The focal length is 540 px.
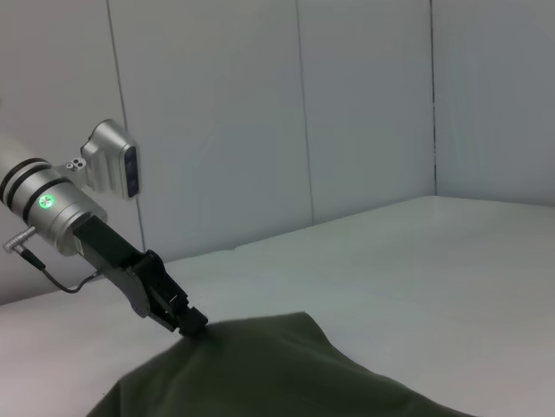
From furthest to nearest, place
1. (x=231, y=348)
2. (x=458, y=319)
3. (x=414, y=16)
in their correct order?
(x=414, y=16), (x=458, y=319), (x=231, y=348)

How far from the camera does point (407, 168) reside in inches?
52.00

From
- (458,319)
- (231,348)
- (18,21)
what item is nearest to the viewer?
(231,348)

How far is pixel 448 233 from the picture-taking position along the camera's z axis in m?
1.01

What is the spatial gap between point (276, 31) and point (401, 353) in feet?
2.40

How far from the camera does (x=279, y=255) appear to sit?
37.80 inches

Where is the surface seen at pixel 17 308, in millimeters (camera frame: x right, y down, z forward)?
(-384, 147, 809)

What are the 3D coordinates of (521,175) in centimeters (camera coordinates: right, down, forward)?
(52.3, -7.0, 116.7)

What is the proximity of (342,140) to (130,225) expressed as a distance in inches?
19.86

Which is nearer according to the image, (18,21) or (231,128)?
(18,21)

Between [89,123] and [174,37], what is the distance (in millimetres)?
217

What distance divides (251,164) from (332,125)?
0.724 feet

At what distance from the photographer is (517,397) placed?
0.45 meters

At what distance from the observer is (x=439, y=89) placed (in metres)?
1.30

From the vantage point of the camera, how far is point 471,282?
2.431ft

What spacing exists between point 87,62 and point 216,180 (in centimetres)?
30.6

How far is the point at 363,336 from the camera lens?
0.60 meters

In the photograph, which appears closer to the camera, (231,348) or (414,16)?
(231,348)

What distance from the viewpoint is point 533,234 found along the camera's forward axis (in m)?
0.94

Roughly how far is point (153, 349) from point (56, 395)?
0.376 feet

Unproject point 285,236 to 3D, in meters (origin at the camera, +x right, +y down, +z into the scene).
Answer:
(0.016, 0.057, 1.092)

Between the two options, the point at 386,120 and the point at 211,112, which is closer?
the point at 211,112

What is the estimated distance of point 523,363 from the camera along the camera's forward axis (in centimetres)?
51.0
